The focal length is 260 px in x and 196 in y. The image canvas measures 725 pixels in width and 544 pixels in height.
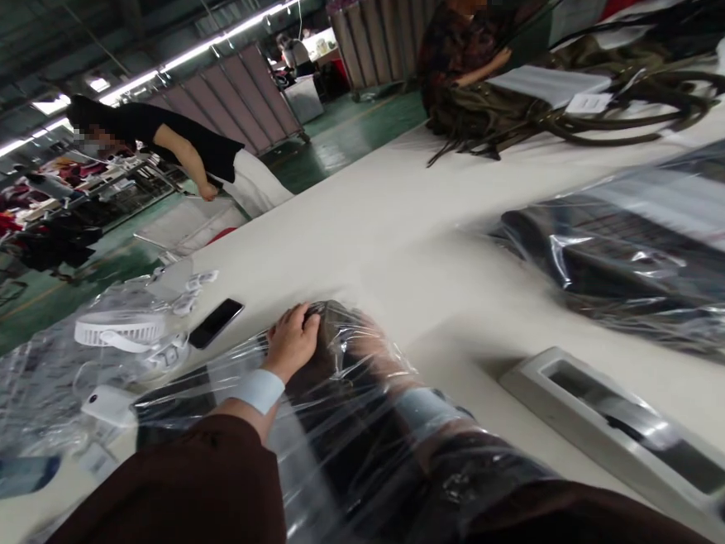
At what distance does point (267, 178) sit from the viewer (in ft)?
3.872

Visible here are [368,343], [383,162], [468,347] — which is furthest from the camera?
[383,162]

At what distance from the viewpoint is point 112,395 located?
1.534ft

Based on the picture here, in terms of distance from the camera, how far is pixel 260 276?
0.683 meters

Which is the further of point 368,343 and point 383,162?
point 383,162

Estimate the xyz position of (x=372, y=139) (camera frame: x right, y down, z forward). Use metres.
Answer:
(0.121, -2.567, 3.814)

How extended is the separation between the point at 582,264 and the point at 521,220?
128mm

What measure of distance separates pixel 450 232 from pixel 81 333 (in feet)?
2.699

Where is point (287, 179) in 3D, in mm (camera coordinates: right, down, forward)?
(-1188, -1927, 3848)

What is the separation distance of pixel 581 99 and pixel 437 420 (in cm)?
97.8

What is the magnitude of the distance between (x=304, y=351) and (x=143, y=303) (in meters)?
0.759

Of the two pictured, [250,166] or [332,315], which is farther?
[250,166]

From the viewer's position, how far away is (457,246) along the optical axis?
0.582m

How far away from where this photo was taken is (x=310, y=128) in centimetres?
374.1

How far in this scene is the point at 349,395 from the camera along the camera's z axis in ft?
1.053

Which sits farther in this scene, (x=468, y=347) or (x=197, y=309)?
(x=197, y=309)

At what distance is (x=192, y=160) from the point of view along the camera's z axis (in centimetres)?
98.1

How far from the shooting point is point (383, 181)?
852mm

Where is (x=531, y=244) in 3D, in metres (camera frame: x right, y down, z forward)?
(0.259, -0.058, 0.465)

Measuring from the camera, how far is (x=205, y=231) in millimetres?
1514

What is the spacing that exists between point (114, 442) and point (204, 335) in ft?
1.015

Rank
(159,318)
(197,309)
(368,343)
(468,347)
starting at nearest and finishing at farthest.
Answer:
1. (368,343)
2. (468,347)
3. (159,318)
4. (197,309)

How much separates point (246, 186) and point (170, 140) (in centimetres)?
36.7
